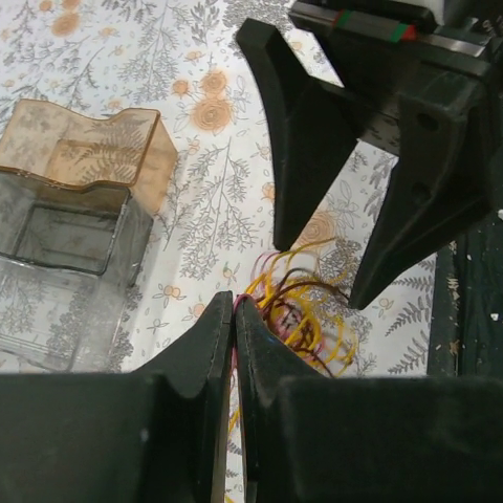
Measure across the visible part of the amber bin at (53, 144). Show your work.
True span ≈ 16.9 cm
Edges: (9, 120), (173, 167)
Span in pixels = sqrt((173 - 9)^2 + (167 - 120)^2) = 171 px
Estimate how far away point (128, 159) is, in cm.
44.5
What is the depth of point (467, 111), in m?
0.12
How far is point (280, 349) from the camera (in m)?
0.09
